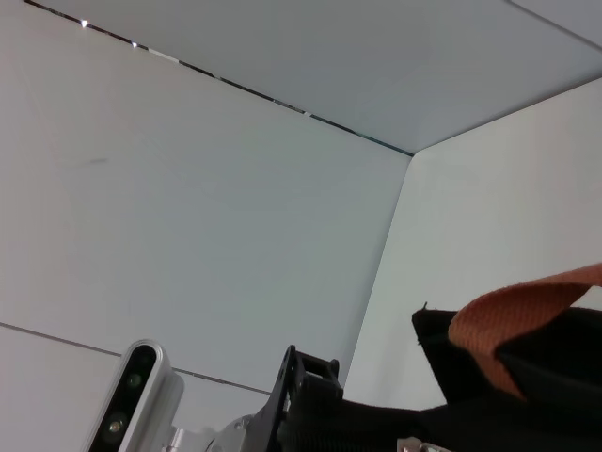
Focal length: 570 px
| point (323, 40) depth from viewpoint | 61 centimetres. |
| farthest of point (272, 43) and point (296, 200) | Point (296, 200). |
| viewer distance to point (221, 264) | 78 centimetres. |
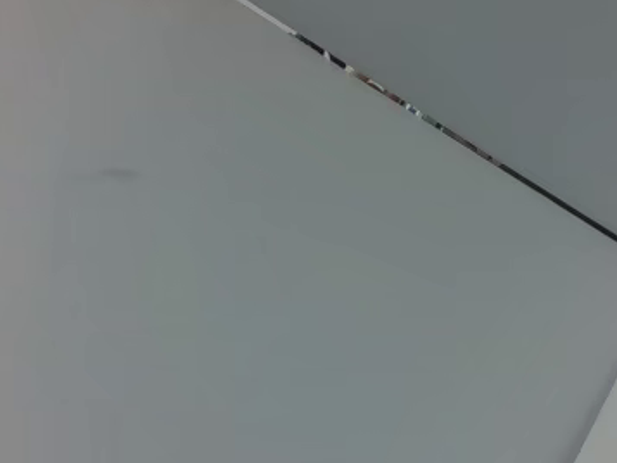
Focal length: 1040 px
| point (7, 120) depth from viewpoint | 77 centimetres. |
| viewer distance to point (90, 19) | 79 centimetres. |
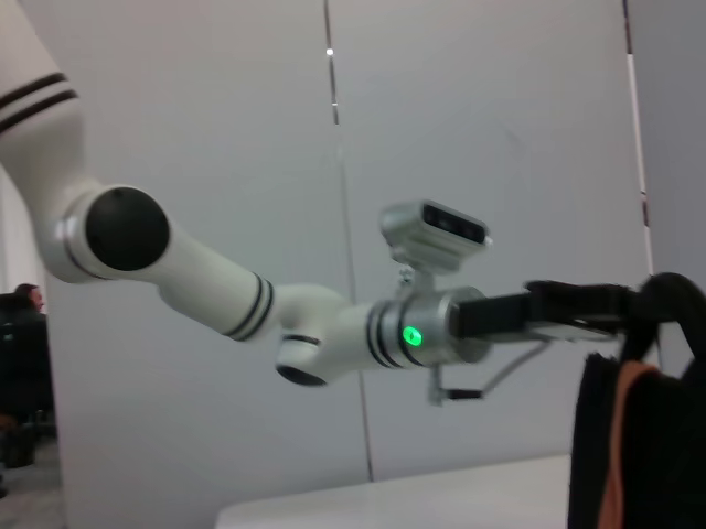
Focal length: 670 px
| point (47, 20) depth from viewpoint | 82 centimetres. |
| viewer distance to point (456, 323) | 45 centimetres. |
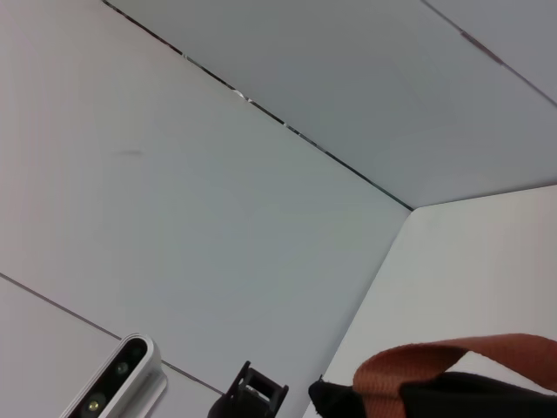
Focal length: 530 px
| point (224, 117) depth from viewpoint | 79 centimetres. |
| viewer distance to point (449, 230) | 71 centimetres. |
